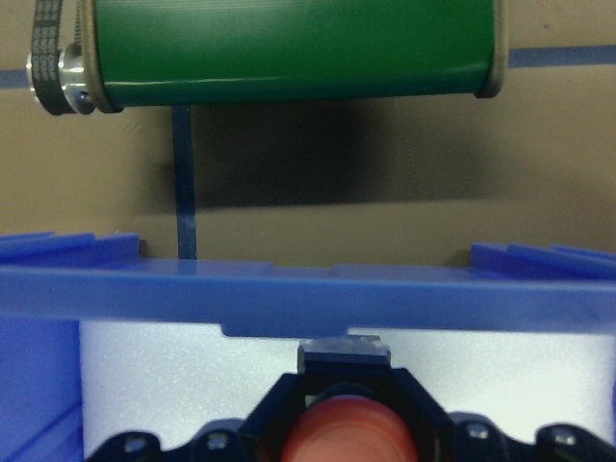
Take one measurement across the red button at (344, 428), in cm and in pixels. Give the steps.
Real span ≈ 3.2 cm
Edges: (292, 428), (407, 428)
Span in the image = 407 - 292 = 115 px
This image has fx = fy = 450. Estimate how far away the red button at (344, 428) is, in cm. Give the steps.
Distance from the camera = focal length · real span / span in the image = 450 · 3.2 / 115 = 12.5 cm
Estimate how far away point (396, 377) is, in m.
0.146
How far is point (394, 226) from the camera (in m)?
0.241
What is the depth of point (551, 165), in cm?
23.7
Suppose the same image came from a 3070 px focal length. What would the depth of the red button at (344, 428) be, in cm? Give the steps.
Distance from the camera = focal length · real span / span in the image = 3070 · 3.2 / 115 = 85.4 cm
